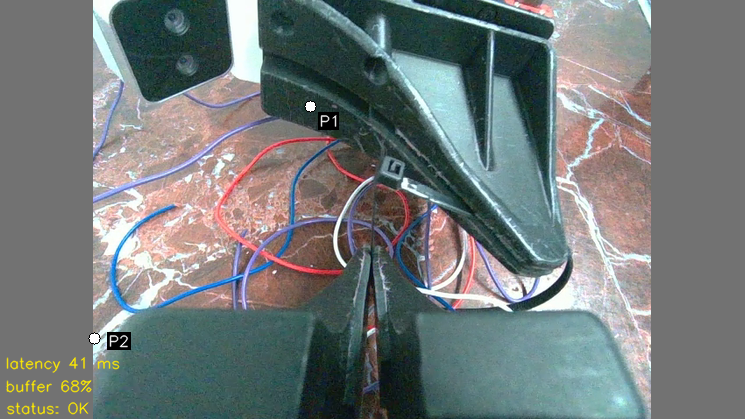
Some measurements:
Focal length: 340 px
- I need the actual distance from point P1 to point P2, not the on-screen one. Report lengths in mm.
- 133 millimetres
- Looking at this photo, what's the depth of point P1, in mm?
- 124 millimetres
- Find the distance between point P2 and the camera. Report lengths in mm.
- 143 millimetres
